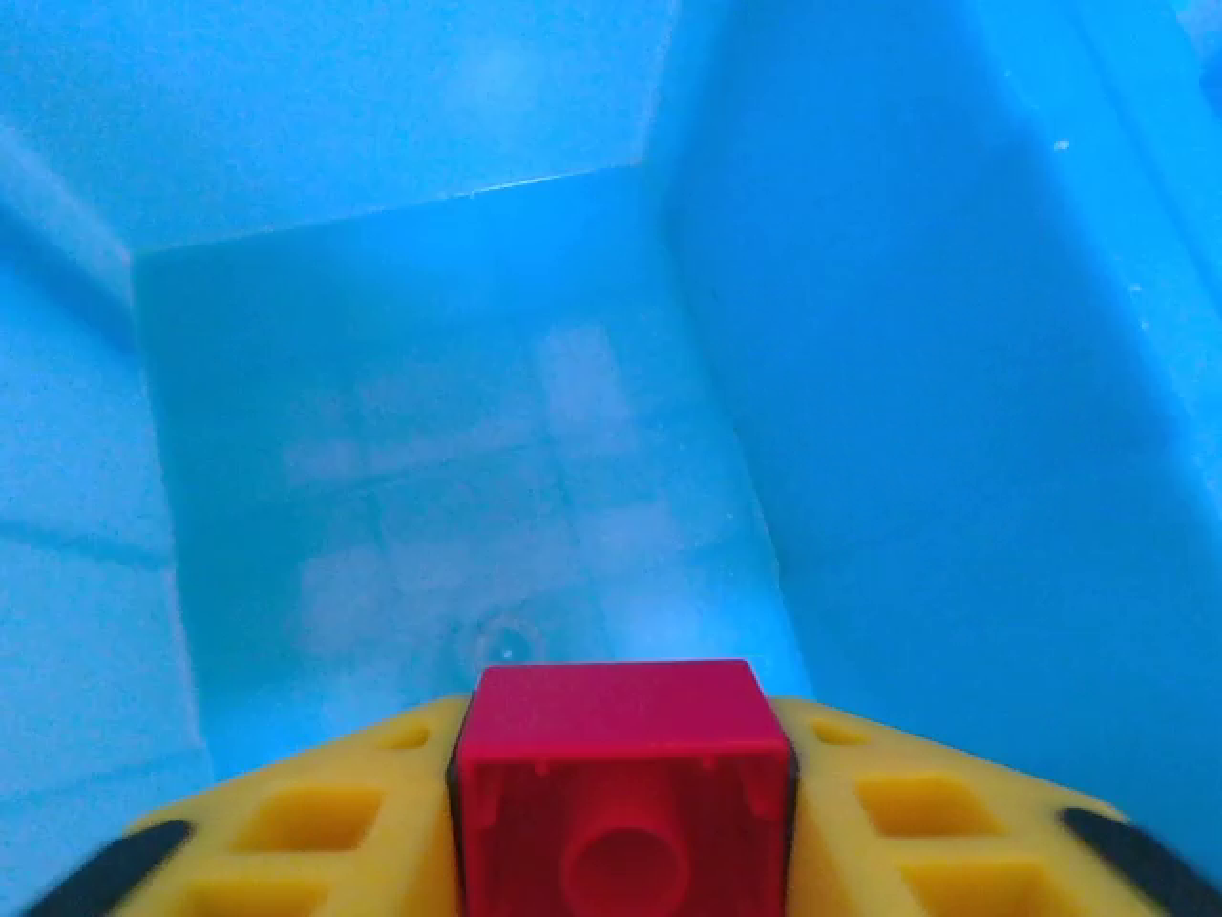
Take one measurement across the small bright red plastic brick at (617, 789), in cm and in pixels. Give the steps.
True size ≈ 3.2 cm
Opposite edges: (457, 789), (793, 789)
Size in pixels = 793 − 457 = 336 px
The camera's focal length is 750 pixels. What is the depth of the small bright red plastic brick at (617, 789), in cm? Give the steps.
Distance from the camera = focal length × true size ÷ size in pixels = 750 × 3.2 ÷ 336 = 7.1 cm
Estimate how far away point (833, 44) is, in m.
0.105
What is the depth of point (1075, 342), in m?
0.078
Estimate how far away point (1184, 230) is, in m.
0.076
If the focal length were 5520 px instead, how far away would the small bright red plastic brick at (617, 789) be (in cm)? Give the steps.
Distance from the camera = focal length × true size ÷ size in pixels = 5520 × 3.2 ÷ 336 = 52.6 cm
